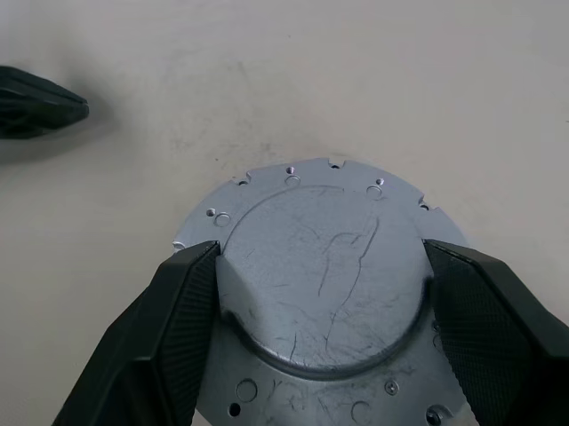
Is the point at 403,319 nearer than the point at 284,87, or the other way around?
the point at 403,319

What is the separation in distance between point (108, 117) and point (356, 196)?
0.470 feet

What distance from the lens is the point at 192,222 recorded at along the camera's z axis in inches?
4.20

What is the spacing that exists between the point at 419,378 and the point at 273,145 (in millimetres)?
122

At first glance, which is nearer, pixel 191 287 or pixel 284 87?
pixel 191 287

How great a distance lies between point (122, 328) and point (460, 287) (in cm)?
7.1

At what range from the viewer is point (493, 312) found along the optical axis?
0.07 m

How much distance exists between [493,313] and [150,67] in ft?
0.68

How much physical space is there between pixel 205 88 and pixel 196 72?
16 mm

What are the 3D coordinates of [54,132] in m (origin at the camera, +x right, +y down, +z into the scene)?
(-0.116, -0.041, 0.177)

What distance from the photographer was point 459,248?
0.09m

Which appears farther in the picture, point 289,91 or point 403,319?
point 289,91

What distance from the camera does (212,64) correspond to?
0.20m

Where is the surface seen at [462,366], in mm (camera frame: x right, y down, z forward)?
(39, 33, 76)

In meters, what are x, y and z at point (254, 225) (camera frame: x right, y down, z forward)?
(-0.008, 0.004, 0.101)

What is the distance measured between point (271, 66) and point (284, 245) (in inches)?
5.64

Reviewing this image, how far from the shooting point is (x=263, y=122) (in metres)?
0.18

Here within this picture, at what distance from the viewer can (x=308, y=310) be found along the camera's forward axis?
3.38 inches

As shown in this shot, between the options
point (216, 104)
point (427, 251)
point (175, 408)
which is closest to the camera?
point (175, 408)

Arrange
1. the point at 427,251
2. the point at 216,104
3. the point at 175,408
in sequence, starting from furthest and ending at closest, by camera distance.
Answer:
the point at 216,104 > the point at 427,251 > the point at 175,408

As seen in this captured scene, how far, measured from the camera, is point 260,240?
0.10 m

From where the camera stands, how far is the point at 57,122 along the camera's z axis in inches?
6.57

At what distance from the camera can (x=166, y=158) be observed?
168mm
